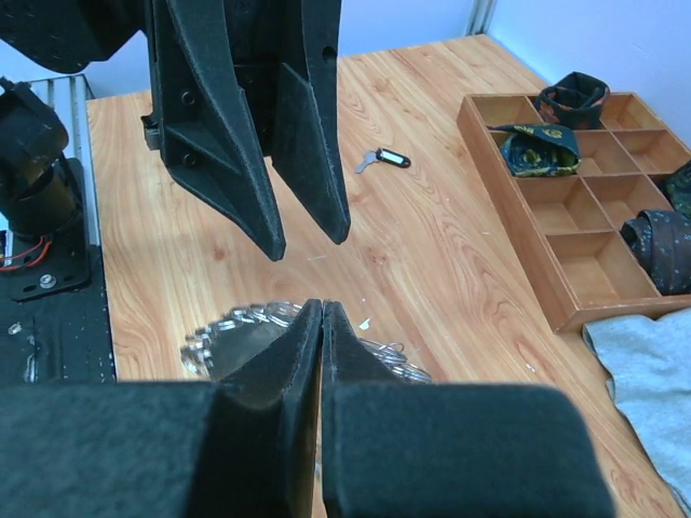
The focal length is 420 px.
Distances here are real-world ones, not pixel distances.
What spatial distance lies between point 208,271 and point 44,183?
17.6 cm

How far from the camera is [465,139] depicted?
1.938 ft

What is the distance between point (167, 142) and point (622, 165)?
55.2 centimetres

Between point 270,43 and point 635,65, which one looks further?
point 635,65

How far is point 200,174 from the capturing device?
0.662 ft

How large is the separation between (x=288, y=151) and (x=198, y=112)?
4.5 cm

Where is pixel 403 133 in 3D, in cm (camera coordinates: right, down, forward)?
(8.7, -17.6, 60.0)

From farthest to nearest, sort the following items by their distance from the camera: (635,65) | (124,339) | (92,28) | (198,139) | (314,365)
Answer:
1. (635,65)
2. (124,339)
3. (92,28)
4. (198,139)
5. (314,365)

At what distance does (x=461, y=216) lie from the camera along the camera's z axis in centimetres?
50.6

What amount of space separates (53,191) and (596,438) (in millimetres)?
554

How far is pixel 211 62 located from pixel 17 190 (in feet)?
1.06

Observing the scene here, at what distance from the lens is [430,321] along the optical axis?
1.369 feet

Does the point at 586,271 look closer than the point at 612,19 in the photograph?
Yes

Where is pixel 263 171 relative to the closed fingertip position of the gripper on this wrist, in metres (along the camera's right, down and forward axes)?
(-0.025, -0.053, 0.018)

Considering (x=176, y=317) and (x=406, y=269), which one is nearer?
(x=176, y=317)

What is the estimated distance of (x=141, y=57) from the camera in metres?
0.66

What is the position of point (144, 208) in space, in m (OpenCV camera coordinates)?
(-0.231, -0.056, 0.487)

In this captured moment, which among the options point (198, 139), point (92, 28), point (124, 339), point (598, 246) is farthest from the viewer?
point (598, 246)

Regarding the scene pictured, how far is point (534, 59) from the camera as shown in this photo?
75.0 centimetres

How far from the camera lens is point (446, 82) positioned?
69.0cm

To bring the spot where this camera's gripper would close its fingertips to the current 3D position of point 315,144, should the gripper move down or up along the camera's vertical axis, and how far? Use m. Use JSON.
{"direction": "up", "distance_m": 0.069}

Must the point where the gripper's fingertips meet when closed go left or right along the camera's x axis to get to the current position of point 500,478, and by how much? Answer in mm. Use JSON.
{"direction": "right", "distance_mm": 17}

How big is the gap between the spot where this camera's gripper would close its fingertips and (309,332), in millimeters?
39

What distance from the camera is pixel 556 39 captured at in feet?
2.29

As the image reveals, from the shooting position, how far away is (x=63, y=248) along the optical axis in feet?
1.43

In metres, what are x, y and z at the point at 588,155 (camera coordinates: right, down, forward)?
(0.336, -0.137, 0.568)

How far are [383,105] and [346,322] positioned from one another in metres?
0.58
